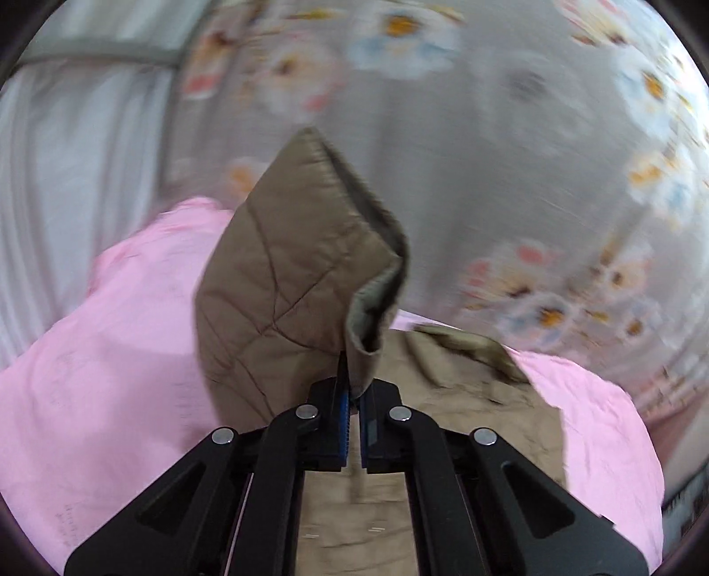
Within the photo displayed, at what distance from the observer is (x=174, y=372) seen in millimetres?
300

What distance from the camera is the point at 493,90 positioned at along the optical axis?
30.2 centimetres

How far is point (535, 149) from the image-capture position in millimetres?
334

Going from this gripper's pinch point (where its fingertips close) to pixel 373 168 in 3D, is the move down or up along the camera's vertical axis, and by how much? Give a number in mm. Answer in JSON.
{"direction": "up", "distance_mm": 241}

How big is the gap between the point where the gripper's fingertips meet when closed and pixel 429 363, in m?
0.322

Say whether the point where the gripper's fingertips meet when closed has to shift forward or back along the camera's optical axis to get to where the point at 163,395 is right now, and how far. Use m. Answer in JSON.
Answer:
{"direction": "forward", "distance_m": 0.140}

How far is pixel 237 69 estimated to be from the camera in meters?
0.376

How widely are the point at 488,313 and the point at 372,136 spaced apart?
440mm

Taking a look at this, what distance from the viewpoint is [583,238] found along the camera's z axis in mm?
384

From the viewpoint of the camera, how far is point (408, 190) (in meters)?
0.448

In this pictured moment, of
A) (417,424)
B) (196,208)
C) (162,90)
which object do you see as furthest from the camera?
(196,208)

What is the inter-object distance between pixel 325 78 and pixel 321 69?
2.0 centimetres

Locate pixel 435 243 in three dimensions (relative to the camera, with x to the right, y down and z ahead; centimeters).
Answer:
(15.2, -8.2, 49.5)

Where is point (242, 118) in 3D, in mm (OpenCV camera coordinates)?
(-226, -339, 440)

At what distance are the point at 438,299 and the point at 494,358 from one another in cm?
17.7

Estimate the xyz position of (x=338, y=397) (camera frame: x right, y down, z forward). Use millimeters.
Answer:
(-6, 39, 90)

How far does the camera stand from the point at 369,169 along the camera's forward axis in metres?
0.444

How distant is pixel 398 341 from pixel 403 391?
0.313ft

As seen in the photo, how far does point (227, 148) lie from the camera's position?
0.486 m

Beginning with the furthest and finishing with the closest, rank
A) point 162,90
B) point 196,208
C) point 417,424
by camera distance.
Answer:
point 196,208, point 162,90, point 417,424

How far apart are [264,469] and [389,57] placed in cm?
49.6

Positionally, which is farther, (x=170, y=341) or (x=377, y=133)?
(x=377, y=133)

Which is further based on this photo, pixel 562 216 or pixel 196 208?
pixel 196 208

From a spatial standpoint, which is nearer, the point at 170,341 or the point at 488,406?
the point at 170,341

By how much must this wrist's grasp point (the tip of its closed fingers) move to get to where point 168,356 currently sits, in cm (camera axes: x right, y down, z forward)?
(-26.1, 6.2, 17.9)

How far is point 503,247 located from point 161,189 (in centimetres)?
70.2

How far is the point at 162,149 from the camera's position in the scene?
1.253ft
